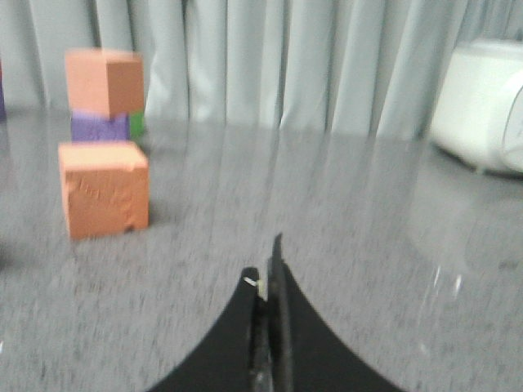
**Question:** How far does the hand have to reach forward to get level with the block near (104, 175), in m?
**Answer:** 0.20 m

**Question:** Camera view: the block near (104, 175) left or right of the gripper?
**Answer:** left

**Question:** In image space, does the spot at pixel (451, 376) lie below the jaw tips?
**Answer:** yes

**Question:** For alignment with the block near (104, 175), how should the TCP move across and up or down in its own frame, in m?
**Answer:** left: 0.13 m, then down: 0.03 m

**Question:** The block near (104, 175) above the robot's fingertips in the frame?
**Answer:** yes

